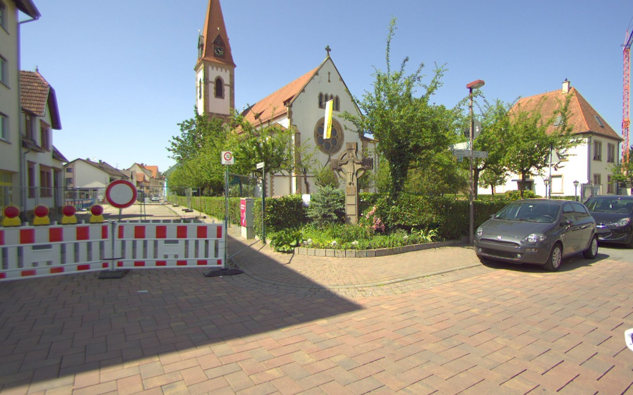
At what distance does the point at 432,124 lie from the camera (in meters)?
9.11

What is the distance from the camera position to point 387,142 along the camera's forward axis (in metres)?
9.61

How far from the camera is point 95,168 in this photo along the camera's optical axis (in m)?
77.9

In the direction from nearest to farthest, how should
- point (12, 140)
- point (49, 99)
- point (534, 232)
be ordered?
1. point (534, 232)
2. point (12, 140)
3. point (49, 99)

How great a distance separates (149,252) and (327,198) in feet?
17.7

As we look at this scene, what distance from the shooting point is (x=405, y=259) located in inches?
303

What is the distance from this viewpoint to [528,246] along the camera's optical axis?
22.6 feet

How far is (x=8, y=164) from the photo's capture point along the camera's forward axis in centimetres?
1801

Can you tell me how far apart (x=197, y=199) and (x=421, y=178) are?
53.1ft

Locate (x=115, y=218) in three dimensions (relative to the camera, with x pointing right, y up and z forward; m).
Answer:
(-12.53, -1.24, 20.76)

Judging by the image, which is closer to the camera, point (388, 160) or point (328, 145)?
point (388, 160)

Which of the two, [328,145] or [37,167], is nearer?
[37,167]

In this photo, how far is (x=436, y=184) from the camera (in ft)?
76.7

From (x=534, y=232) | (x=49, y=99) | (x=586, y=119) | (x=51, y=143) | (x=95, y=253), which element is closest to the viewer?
(x=534, y=232)

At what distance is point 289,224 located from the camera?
1123 cm

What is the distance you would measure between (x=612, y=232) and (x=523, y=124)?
5.20 m

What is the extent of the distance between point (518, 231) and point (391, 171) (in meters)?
4.17

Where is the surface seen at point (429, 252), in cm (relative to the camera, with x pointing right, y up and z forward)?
(290, -137, 849)

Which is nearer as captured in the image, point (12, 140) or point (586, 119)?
point (12, 140)

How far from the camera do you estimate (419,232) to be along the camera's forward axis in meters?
9.76

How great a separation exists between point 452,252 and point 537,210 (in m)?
3.05

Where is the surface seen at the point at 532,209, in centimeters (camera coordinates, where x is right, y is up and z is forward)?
(587, -32, 893)

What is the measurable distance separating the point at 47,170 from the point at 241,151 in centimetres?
1940
